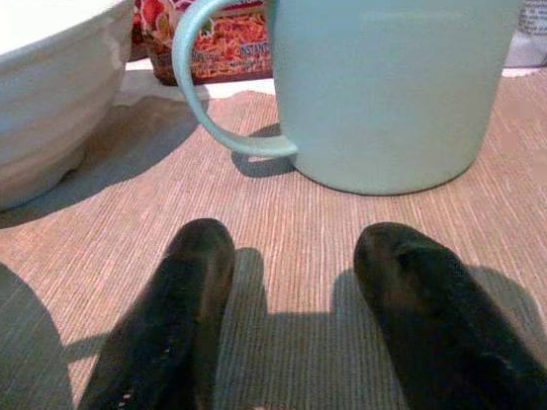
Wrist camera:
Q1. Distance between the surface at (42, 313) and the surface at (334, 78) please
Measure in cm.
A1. around 11.0 cm

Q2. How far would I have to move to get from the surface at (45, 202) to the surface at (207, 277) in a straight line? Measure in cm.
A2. around 11.1 cm

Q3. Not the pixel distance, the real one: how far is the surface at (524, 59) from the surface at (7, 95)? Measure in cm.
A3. around 21.9 cm

